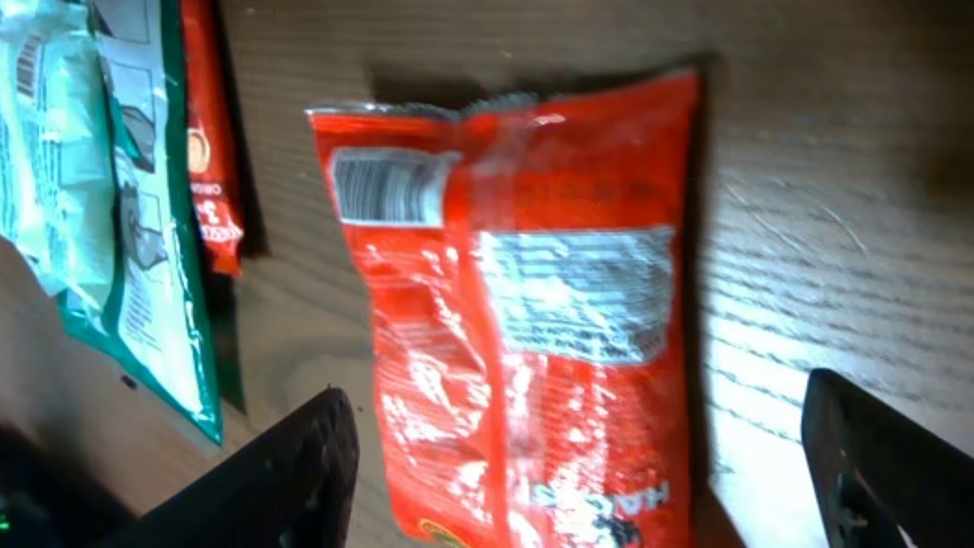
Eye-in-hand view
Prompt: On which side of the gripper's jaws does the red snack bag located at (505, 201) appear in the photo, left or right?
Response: left

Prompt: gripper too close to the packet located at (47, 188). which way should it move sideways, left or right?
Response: right

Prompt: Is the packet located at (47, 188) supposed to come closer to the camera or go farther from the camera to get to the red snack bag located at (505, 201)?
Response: closer

